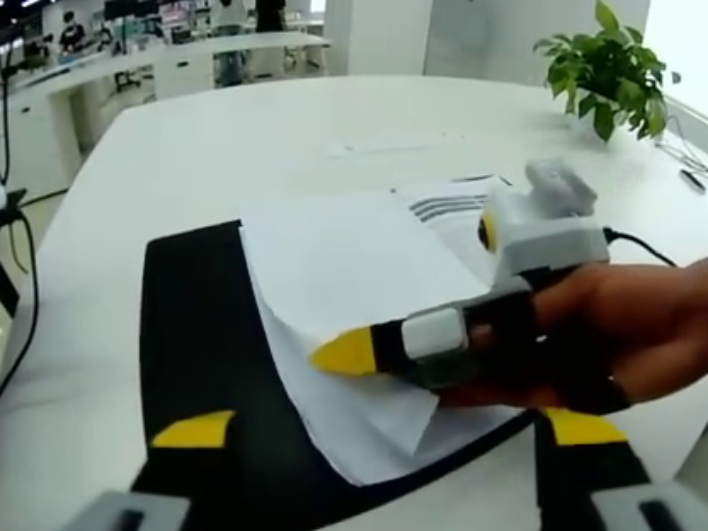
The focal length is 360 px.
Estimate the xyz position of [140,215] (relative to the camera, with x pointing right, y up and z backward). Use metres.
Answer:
(-0.277, 0.061, -0.402)

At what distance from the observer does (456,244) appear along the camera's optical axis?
361 mm

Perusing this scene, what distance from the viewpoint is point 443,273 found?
1.069 feet

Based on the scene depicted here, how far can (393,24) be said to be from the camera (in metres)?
2.455

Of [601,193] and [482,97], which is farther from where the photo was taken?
[482,97]

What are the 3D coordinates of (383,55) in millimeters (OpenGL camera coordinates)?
(214, 1750, -2620)

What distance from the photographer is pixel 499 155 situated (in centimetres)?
58.1

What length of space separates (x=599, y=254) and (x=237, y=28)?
4.673 meters

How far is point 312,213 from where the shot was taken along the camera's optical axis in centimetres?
40.3

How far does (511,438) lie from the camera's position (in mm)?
209

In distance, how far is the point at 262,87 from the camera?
91.0 centimetres

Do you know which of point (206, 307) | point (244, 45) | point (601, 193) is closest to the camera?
point (206, 307)

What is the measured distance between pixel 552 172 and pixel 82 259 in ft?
1.519

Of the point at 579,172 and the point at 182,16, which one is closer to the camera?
the point at 579,172

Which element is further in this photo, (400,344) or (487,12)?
(487,12)

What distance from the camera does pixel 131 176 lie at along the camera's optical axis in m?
0.486

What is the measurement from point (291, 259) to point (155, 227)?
0.188 metres

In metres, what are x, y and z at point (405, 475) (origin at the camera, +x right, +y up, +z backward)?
(0.029, -0.130, -0.193)

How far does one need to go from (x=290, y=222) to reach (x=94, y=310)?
23.3cm

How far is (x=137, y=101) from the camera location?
3450 mm

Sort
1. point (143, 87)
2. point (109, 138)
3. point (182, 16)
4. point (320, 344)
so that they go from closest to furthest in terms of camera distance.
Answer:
point (320, 344), point (109, 138), point (182, 16), point (143, 87)

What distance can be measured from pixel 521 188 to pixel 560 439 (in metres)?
0.482

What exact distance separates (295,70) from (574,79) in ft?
15.075
